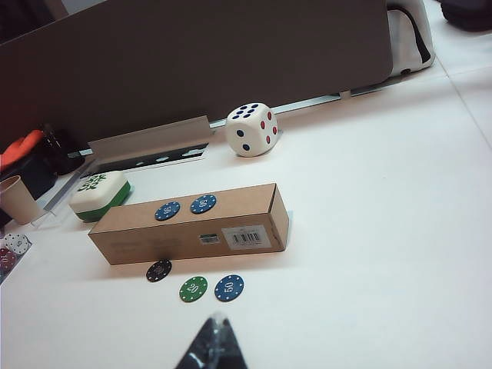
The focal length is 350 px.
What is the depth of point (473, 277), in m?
0.350
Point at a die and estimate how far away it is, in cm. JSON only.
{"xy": [253, 129], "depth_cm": 66.4}
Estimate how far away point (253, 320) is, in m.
0.392
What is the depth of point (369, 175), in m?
0.534
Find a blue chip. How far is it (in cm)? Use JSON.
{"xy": [229, 287], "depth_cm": 44.0}
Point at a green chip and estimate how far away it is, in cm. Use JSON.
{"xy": [193, 289], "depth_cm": 45.9}
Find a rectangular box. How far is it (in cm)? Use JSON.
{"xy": [185, 226], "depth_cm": 47.6}
